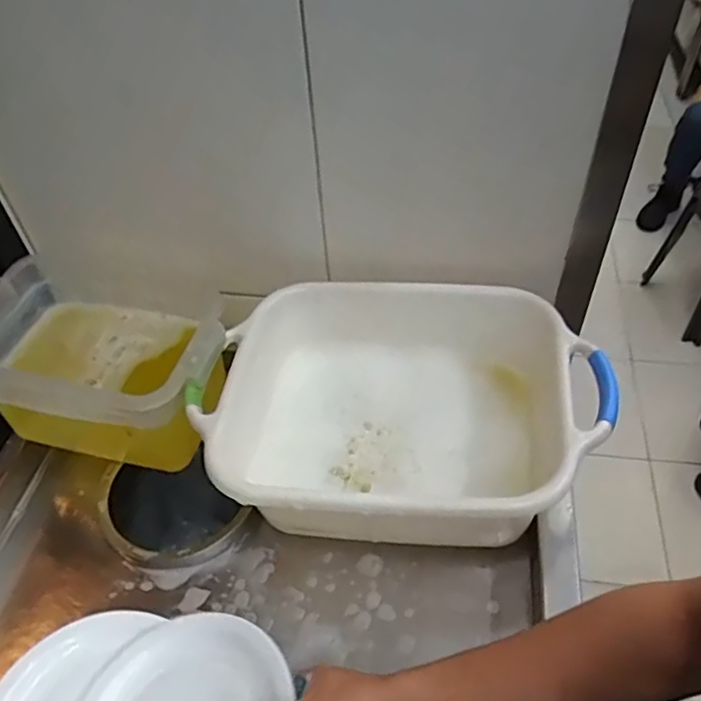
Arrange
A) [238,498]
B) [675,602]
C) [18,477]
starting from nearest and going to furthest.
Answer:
[675,602] < [238,498] < [18,477]

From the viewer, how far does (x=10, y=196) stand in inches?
31.91

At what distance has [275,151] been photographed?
2.597ft

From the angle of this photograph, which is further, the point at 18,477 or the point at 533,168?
the point at 18,477

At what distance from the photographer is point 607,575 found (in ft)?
5.048

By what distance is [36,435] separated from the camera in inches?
30.41

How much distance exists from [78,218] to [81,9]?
0.819 ft

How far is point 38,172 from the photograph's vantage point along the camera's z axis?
2.613 ft

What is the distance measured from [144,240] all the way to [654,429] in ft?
5.210

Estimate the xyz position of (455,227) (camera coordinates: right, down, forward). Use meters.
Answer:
(0.128, -0.146, 0.752)

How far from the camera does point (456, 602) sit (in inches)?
26.41

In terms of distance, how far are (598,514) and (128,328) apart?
54.21 inches

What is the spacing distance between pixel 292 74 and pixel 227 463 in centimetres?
42.2

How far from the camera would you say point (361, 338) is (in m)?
0.788

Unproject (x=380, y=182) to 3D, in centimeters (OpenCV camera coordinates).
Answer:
(3.6, -19.1, 72.9)

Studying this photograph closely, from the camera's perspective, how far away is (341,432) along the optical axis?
29.14 inches

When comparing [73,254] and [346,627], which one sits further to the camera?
[73,254]

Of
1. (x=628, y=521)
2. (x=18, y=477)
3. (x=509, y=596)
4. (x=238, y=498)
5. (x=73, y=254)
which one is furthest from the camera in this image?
(x=628, y=521)

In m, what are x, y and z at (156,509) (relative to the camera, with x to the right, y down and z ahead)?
(-0.313, 0.260, 1.006)

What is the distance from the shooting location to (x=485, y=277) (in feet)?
2.616

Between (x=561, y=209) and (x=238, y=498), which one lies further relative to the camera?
(x=561, y=209)

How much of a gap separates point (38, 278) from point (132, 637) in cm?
47.4

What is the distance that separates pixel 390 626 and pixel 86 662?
1.020ft
